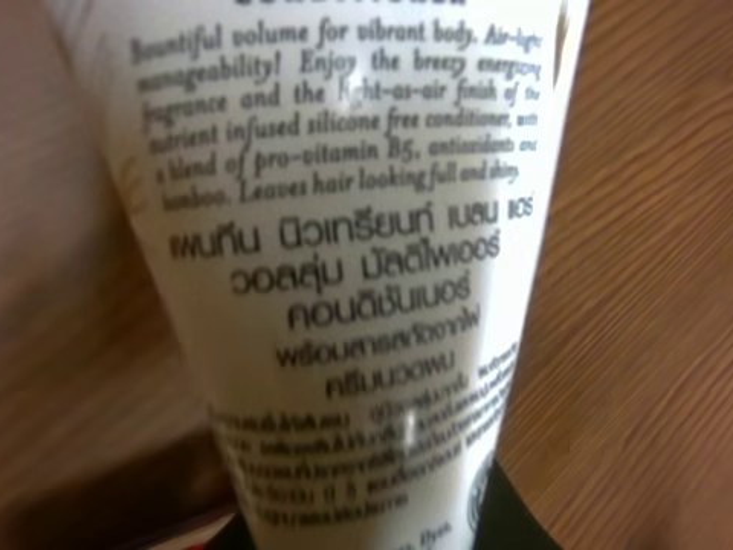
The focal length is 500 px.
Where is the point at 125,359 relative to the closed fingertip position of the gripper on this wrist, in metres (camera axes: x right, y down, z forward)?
(-0.101, 0.001, 0.113)

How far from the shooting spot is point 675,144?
339mm

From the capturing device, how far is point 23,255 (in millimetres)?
193

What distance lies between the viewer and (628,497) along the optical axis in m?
0.34

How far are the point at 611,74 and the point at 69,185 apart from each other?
1.022ft

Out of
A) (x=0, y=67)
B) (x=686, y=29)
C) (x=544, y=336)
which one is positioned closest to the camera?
(x=0, y=67)

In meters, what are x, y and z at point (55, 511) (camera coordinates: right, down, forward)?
(-0.125, 0.095, 0.200)

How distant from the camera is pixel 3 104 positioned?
18.8 centimetres

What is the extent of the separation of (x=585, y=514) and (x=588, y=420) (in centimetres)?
6.2

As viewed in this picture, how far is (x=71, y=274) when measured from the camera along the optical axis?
199mm

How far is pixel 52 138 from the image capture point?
195 mm

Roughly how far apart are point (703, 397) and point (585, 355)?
130mm

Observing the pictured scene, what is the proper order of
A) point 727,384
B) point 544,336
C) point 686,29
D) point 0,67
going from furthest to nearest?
point 727,384
point 686,29
point 544,336
point 0,67

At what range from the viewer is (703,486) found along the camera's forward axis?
1.207 feet

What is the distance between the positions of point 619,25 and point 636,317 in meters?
0.19

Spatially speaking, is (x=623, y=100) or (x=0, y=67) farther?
(x=623, y=100)

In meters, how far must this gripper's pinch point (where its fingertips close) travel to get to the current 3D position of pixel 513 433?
0.22

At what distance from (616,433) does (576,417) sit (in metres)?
0.04

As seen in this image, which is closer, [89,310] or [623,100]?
[89,310]

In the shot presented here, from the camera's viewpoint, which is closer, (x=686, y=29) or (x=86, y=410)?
(x=86, y=410)

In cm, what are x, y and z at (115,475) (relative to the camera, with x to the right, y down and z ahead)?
(-10.5, 8.4, 20.8)

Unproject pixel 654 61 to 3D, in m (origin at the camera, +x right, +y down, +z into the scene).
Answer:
(0.194, -0.144, 0.328)

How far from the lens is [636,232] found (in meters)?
0.33

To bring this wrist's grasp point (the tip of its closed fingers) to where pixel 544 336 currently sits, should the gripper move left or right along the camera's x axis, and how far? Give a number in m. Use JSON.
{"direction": "right", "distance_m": 0.107}

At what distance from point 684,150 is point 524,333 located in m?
0.19

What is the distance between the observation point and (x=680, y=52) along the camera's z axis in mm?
338

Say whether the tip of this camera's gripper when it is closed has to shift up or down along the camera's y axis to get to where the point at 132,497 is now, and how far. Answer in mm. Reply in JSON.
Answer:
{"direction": "down", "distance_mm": 61}
